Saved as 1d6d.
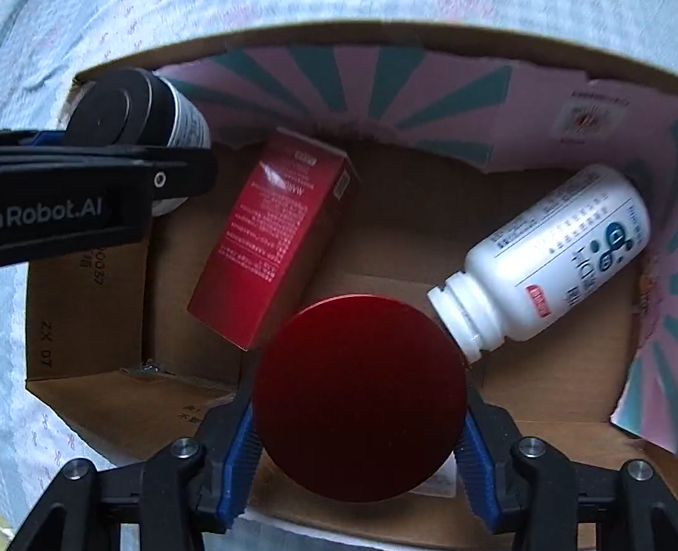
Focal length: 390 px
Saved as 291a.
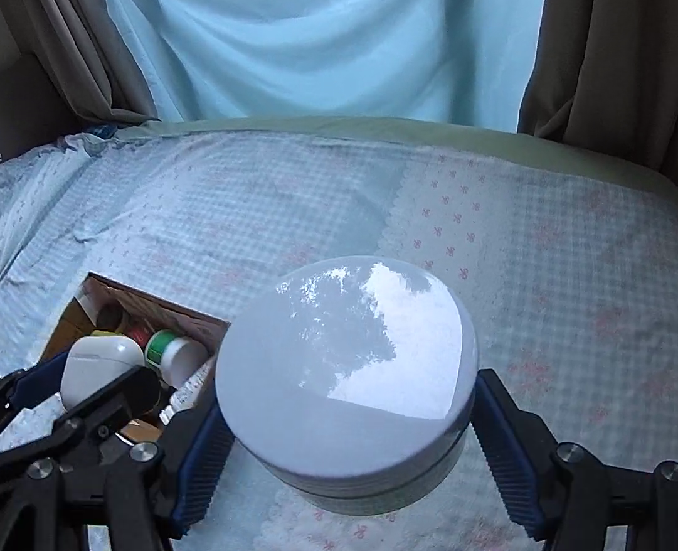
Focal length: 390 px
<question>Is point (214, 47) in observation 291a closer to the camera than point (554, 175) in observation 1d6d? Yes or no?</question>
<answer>no</answer>
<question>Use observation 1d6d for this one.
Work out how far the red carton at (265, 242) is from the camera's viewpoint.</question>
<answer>177 millimeters</answer>
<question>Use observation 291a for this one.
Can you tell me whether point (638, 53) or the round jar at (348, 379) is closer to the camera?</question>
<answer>the round jar at (348, 379)</answer>
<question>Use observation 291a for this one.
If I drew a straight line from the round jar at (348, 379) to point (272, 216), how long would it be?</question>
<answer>569 millimeters</answer>
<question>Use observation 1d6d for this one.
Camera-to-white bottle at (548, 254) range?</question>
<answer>138 millimeters</answer>
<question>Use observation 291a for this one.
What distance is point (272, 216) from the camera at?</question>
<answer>628 millimeters</answer>
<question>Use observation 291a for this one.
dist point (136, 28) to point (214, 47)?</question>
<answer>371 millimeters</answer>
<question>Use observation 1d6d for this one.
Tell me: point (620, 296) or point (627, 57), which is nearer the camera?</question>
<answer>point (627, 57)</answer>
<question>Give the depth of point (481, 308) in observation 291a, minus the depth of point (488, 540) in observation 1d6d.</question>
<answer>354 millimeters</answer>
